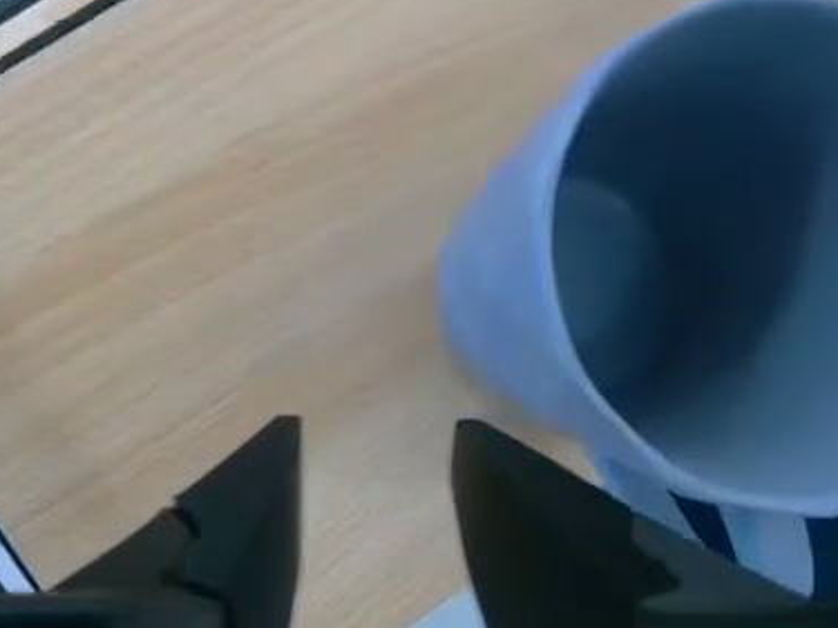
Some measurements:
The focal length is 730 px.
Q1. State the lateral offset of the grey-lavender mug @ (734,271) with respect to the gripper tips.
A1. Probably 8.7 cm to the right.

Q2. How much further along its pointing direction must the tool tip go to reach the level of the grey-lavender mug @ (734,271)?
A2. 6.6 cm forward.

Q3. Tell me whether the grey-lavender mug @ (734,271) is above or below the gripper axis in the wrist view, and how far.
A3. Approximately 1.0 cm up.

